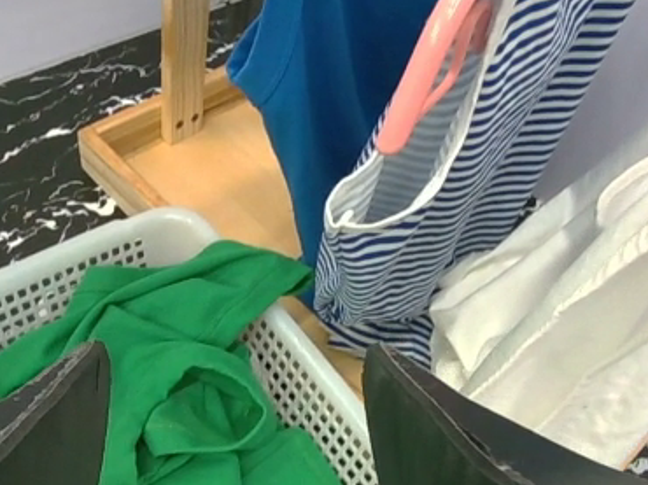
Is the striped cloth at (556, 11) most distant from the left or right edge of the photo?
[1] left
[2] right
1
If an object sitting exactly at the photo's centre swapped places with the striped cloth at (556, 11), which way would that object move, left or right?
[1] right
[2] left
1
